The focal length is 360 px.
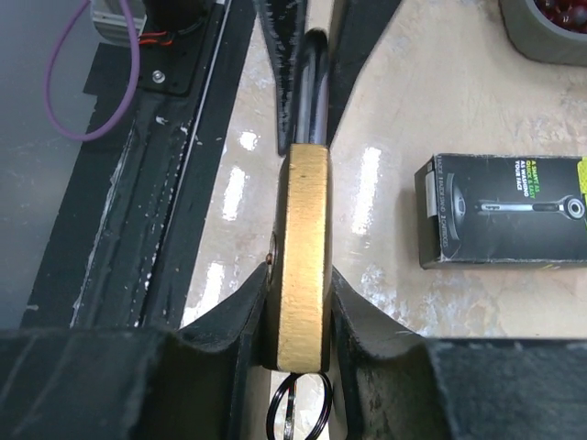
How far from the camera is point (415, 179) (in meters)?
0.36

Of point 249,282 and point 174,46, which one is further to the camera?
point 174,46

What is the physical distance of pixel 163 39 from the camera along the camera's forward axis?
410mm

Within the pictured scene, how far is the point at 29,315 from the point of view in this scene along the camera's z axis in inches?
13.81

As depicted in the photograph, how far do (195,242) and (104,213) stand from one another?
0.10m

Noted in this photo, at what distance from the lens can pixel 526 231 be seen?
0.31 meters

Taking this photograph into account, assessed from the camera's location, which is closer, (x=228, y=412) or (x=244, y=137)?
(x=228, y=412)

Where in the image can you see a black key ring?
(297, 410)

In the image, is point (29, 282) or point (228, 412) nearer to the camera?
point (228, 412)

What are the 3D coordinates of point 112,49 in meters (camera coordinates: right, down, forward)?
(-0.218, -0.204, 0.412)

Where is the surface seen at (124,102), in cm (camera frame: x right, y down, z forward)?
(-17.6, -12.3, 35.7)

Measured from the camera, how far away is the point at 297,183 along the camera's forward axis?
0.269ft

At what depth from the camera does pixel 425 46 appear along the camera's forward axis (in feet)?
1.42

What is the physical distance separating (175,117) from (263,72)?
11.4 centimetres

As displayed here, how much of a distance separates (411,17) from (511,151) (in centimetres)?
20.3

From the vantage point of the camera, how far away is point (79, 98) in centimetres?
40.0

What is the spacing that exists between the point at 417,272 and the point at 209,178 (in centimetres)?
24.4

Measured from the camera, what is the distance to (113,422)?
3.1 cm
